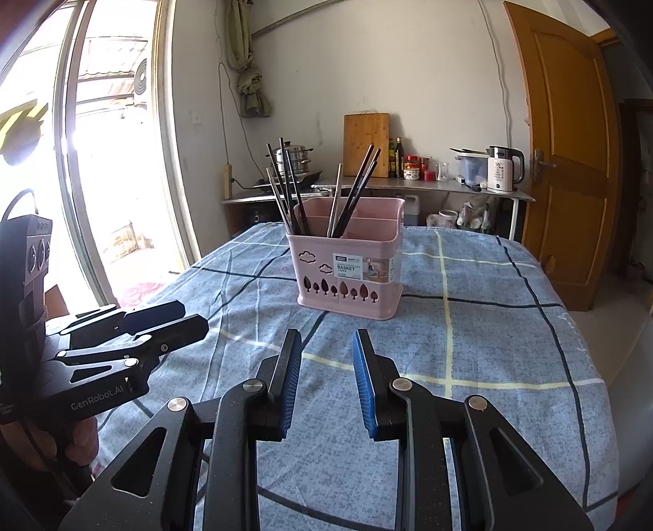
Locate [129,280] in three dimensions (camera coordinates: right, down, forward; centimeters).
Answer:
(-222.0, 14.1, 219.3)

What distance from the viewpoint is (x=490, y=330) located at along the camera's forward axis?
26.1cm

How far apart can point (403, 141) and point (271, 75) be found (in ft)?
3.616

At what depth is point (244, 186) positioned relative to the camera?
167.5 cm

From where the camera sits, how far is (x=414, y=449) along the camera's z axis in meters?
0.048

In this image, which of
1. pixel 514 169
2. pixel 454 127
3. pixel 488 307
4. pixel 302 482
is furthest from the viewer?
pixel 454 127

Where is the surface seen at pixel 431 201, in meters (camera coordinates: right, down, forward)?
(0.686, -0.420, 1.516)

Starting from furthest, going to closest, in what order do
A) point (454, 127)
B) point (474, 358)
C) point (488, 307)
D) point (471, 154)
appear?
point (454, 127) → point (471, 154) → point (488, 307) → point (474, 358)

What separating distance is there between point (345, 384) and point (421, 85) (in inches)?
67.16

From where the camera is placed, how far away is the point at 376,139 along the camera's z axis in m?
1.431

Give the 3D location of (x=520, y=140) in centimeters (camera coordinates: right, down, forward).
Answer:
(125.0, -82.2, 111.0)

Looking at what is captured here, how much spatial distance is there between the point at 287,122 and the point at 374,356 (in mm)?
1890

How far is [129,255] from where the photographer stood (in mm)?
2953

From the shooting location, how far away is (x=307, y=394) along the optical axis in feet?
0.729

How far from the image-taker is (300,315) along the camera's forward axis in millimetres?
339

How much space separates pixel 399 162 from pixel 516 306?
4.500 feet

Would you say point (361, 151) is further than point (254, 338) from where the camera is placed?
Yes

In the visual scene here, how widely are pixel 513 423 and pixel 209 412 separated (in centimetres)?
24.3

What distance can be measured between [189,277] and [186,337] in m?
0.396

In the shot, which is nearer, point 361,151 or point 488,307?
point 488,307

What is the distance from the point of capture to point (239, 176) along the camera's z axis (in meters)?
1.599

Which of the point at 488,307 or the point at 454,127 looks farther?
the point at 454,127

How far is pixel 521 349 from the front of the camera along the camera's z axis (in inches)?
8.61
